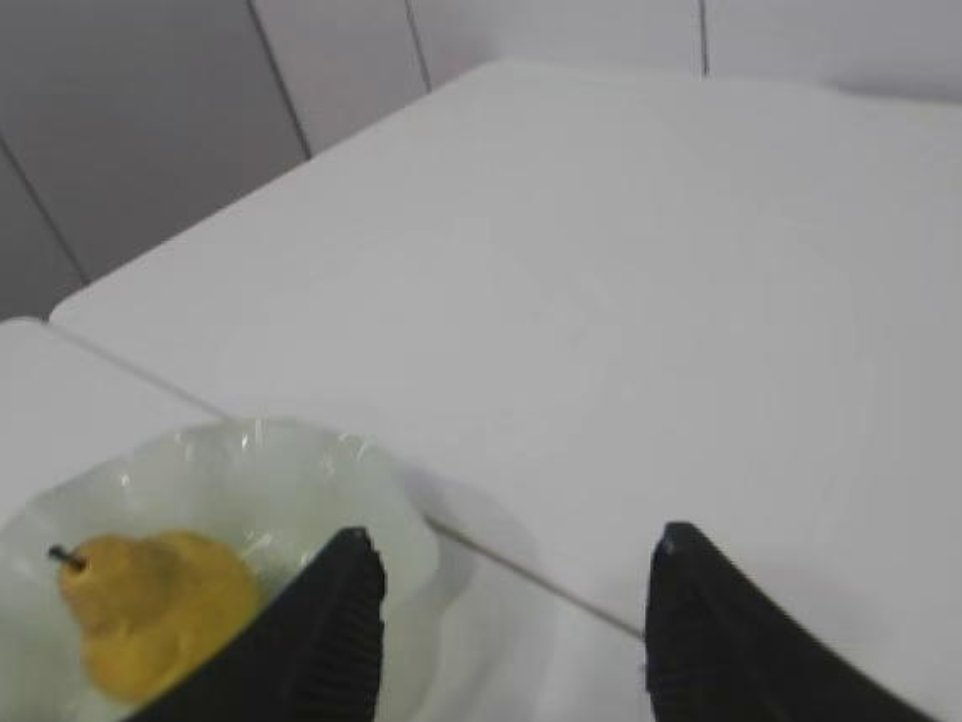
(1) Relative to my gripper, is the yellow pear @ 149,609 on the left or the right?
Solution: Going by the photo, left.
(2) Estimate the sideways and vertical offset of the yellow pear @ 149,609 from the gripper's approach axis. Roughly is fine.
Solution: It's 14 cm to the left and 15 cm down.
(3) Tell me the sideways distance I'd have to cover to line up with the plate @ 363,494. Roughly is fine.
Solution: Probably 6 cm to the left.
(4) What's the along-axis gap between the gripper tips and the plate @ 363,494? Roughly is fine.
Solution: About 23 cm, forward only.
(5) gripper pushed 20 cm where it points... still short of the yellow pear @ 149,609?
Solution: nope
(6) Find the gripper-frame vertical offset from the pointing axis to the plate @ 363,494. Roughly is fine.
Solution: For the arm to point straight at the plate @ 363,494, its up/down shift in the gripper frame is 14 cm down.
